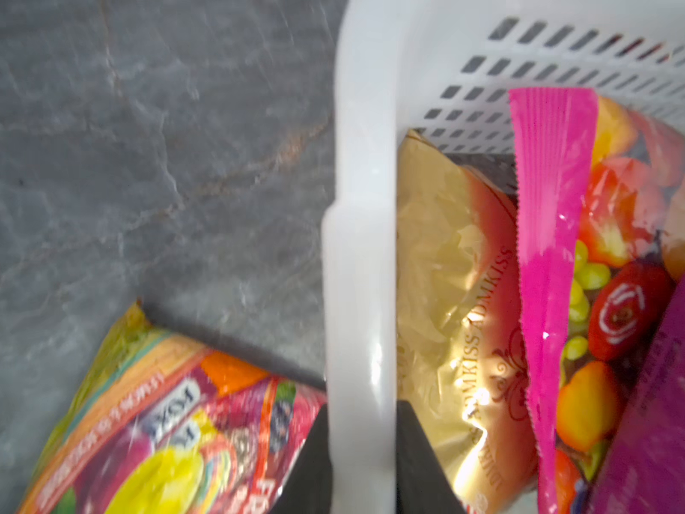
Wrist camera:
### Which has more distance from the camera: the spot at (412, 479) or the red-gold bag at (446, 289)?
the red-gold bag at (446, 289)

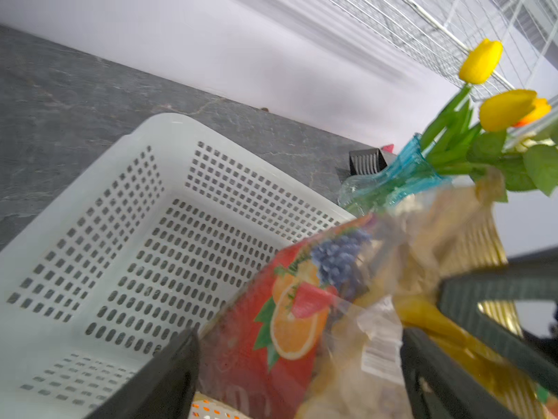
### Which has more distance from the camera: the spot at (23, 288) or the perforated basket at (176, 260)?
the perforated basket at (176, 260)

